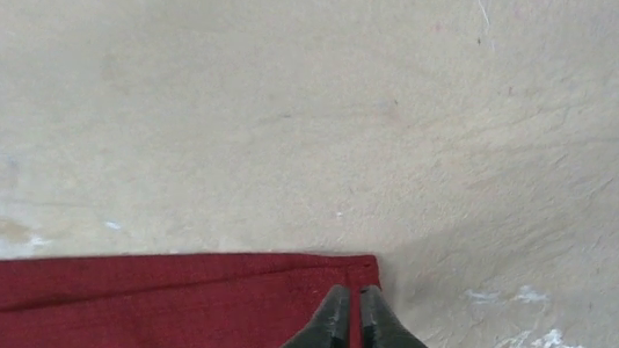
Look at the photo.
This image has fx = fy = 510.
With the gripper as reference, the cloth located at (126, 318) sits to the left.
